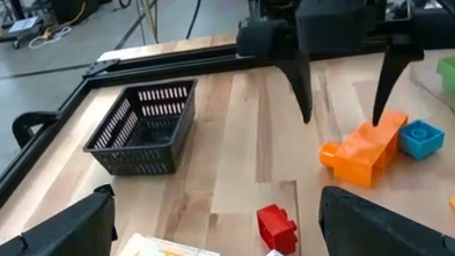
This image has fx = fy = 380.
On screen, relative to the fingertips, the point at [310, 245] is lower.
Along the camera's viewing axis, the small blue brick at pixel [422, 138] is 370 mm out.
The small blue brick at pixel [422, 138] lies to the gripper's right.
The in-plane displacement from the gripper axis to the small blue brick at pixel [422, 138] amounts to 223 mm right and 73 mm down.
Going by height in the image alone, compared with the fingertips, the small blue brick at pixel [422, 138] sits higher.
